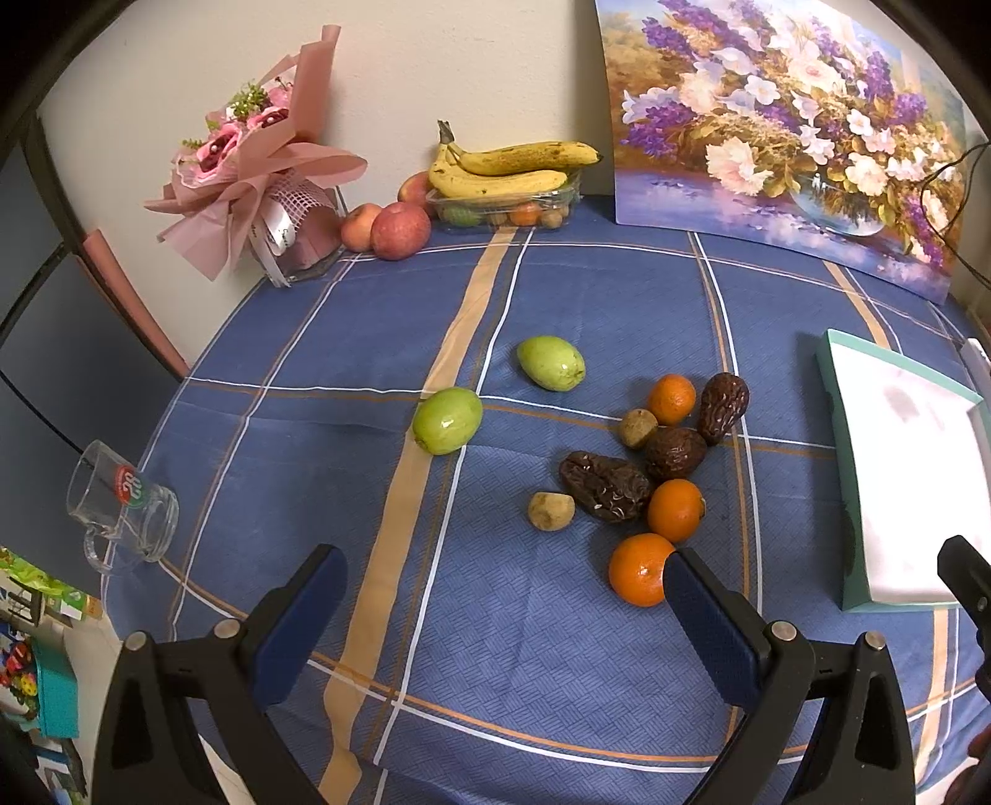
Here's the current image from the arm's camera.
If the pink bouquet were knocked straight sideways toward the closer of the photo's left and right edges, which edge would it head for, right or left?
left
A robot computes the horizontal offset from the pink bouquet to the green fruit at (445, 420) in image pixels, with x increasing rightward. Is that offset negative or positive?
positive
